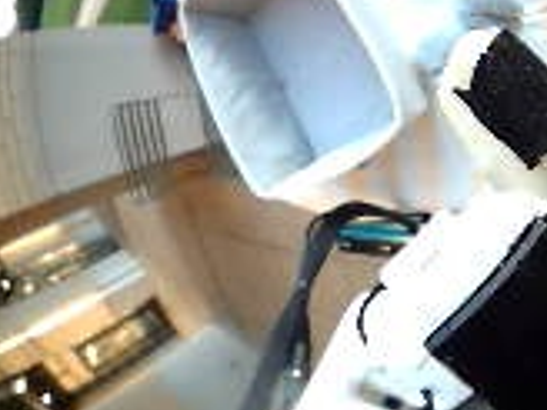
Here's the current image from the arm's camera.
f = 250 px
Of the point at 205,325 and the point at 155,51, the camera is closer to the point at 155,51.
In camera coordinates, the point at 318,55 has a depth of 35.5 centimeters.
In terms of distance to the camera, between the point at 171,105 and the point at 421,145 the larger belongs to the point at 171,105.
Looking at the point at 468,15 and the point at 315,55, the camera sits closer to the point at 468,15.
